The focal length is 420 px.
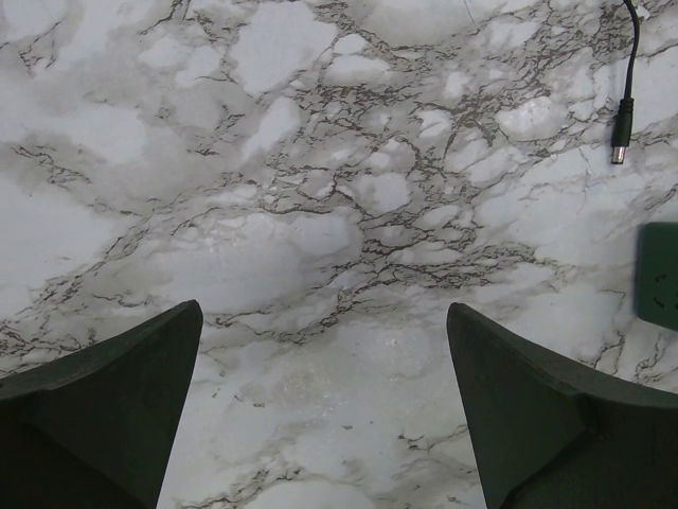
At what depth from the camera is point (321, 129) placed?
228mm

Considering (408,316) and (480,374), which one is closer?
(480,374)

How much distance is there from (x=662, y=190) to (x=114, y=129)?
0.313m

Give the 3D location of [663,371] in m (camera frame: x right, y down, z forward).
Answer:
(0.199, 0.069, 0.255)

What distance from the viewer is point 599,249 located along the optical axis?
243 mm

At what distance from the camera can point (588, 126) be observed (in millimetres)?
235

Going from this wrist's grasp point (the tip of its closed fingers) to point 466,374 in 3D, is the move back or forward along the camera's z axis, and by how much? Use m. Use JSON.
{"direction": "back", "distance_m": 0.021}

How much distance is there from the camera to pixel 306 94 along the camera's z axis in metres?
0.225

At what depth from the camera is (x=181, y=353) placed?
0.131 m

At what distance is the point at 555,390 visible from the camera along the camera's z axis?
0.075m

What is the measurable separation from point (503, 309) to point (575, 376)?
0.170m

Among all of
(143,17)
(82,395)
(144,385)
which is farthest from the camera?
(143,17)

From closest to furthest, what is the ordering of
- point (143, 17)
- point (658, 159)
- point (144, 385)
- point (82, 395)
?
point (82, 395)
point (144, 385)
point (143, 17)
point (658, 159)

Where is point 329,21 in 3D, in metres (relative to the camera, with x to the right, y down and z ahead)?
(-0.007, -0.128, 0.221)

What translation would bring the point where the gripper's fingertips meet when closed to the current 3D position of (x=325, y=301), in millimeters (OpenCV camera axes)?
(-3, 5, 89)

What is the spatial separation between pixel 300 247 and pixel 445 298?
0.089 metres

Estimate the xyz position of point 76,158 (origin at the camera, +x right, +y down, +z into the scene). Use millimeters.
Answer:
(-144, -55, 222)

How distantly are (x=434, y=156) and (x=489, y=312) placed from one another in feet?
0.316

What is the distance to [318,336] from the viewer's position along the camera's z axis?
0.789ft

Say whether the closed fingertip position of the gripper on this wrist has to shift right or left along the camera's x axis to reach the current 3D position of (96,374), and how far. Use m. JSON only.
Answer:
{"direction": "left", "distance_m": 0.045}

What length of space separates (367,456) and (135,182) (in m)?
0.207

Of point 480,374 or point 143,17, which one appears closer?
point 480,374

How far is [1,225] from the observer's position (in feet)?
0.736

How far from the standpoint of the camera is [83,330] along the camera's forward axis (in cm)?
23.3

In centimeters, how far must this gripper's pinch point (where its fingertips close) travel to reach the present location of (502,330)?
6.2

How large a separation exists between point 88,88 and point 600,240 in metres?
0.299

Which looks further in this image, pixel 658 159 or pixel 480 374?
pixel 658 159
